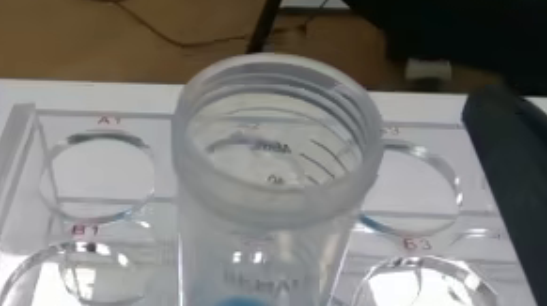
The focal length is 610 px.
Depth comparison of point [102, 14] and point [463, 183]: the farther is point [102, 14].
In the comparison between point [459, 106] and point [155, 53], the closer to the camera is point [459, 106].
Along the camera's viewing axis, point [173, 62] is 4.7 ft out.
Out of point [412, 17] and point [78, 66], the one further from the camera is point [78, 66].
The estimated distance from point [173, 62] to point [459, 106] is 4.0 ft.
